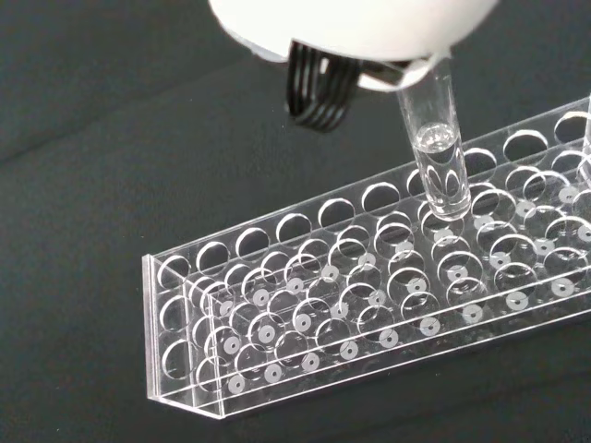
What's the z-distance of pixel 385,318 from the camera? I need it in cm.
31.4 centimetres.
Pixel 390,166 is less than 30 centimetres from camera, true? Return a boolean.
False
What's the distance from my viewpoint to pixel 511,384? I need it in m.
0.290 metres.
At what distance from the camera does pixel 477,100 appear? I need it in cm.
36.7 centimetres.
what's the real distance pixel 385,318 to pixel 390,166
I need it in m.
0.106 metres.
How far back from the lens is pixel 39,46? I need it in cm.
56.8 centimetres.
